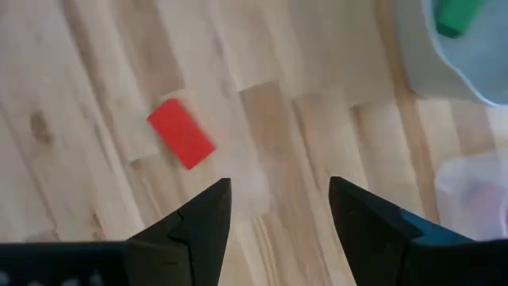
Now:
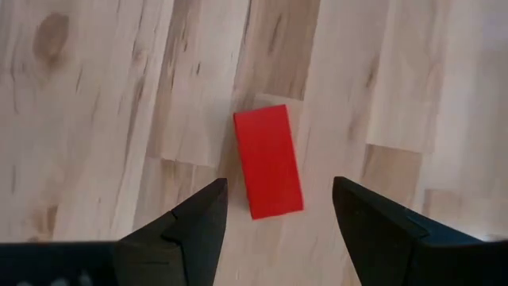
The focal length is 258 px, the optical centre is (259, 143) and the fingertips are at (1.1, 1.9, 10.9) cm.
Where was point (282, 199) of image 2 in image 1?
[198, 150]
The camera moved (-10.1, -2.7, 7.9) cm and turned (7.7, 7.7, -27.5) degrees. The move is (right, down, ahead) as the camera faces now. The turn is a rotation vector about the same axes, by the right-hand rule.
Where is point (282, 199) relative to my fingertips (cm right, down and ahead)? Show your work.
In image 1: (198, 150)
Lens distortion: small
Corrected for the turn = (198, 150) rotated by (-7.7, -7.7, 27.5) degrees = (156, 146)
Disparity in x = 156 - 282 = -126 px
Pixels from centre = 156 - 259 = -103 px
Depth = (focal length * move right - pixels from centre * move ahead) / disparity = (258 * (-10.1) - (-103) * 7.9) / (-126) = (-2605.8 - (-813.7)) / (-126) = -1792.1 / (-126) = 14.2 cm
Right of the camera = (x - centre x) * depth / focal length = (282 - 259) * 14.2 / 258 = 1.3 cm
Down from the camera = (y - centre y) * depth / focal length = (199 - 143) * 14.2 / 258 = 3.1 cm
Offset = (right, down, depth) - fingertips = (1.3, 3.1, 14.2) - (1.1, 1.9, 10.9) = (0.2, 1.2, 3.3) cm
Would closing now pinch that exact spot? no
